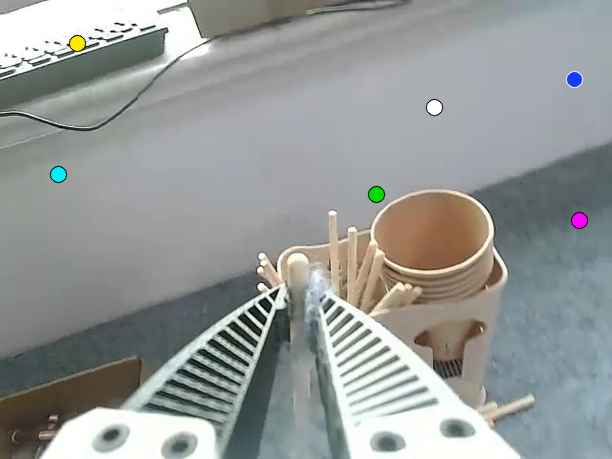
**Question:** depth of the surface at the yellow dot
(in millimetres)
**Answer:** About 343 mm.

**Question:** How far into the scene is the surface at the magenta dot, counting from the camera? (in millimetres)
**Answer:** Roughly 512 mm from the viewpoint.

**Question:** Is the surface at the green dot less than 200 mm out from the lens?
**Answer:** no

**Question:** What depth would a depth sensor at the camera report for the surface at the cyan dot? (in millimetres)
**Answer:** 411 mm or so.

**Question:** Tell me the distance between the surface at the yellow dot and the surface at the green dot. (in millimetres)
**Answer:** Roughly 348 mm in a straight line.

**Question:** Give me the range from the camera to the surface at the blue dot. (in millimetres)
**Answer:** Estimated at 525 mm.

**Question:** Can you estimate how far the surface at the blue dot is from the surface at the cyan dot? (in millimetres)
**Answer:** Best guess: 586 mm.

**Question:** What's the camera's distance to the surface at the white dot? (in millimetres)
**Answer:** I'd say 489 mm.

